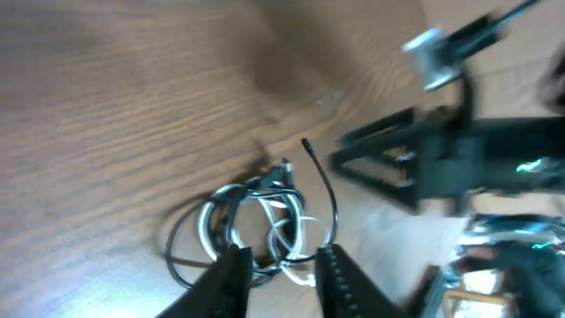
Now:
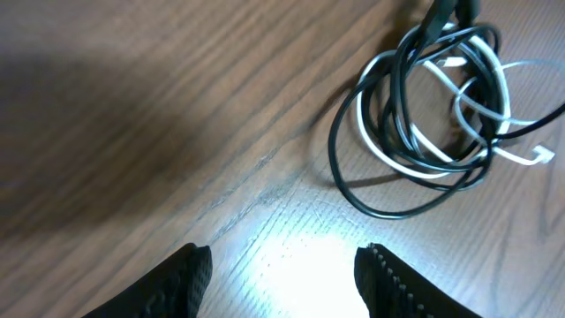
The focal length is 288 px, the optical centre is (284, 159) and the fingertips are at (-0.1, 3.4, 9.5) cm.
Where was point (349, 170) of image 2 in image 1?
[182, 250]
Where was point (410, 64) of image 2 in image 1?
[246, 197]
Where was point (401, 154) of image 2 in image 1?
[221, 252]
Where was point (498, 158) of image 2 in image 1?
[283, 274]
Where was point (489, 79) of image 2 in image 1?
[294, 222]
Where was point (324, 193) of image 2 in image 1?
[158, 262]
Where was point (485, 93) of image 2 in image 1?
[288, 230]
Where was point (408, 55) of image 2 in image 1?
[246, 191]
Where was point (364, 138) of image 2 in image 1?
[199, 234]
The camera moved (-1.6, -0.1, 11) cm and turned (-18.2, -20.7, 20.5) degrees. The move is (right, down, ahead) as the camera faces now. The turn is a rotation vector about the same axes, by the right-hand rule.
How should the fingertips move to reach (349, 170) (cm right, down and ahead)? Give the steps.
In image 1: (182, 250)
Lens distortion: small
With the camera's turn undone = (182, 250) rotated by (18.2, 20.7, -20.5) degrees = (310, 164)
Parallax in x = 310 − 349 = -39 px
Pixels from centre = 310 − 284 = 26 px
Depth = (focal length × move right − pixels from centre × move ahead) ÷ parallax = (288 × (-1.6) − 26 × 11) ÷ (-39) = (-460.8 − 286) ÷ (-39) = -746.8 ÷ (-39) = 19.1 cm
Right of the camera = (x − centre x) × depth ÷ focal length = (349 − 284) × 19.1 ÷ 288 = 4.3 cm
Down from the camera = (y − centre y) × depth ÷ focal length = (170 − 159) × 19.1 ÷ 288 = 0.7 cm
From the fingertips = (right, down, depth) − fingertips = (4.3, 0.7, 19.1) − (-0.1, 3.4, 9.5) = (4.4, -2.7, 9.6) cm
Between the fingers? no
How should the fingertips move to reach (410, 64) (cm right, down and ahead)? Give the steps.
In image 1: (246, 197)
Lens distortion: small
With the camera's turn undone = (246, 197) rotated by (18.2, 20.7, -20.5) degrees = (350, 98)
Parallax in x = 350 − 410 = -60 px
Pixels from centre = 350 − 284 = 66 px
Depth = (focal length × move right − pixels from centre × move ahead) ÷ parallax = (288 × (-1.6) − 66 × 11) ÷ (-60) = (-460.8 − 726) ÷ (-60) = -1186.8 ÷ (-60) = 19.8 cm
Right of the camera = (x − centre x) × depth ÷ focal length = (410 − 284) × 19.8 ÷ 288 = 8.7 cm
Down from the camera = (y − centre y) × depth ÷ focal length = (64 − 159) × 19.8 ÷ 288 = -6.5 cm
From the fingertips = (right, down, depth) − fingertips = (8.7, -6.5, 19.8) − (-0.1, 3.4, 9.5) = (8.8, -9.9, 10.3) cm
Between the fingers? no
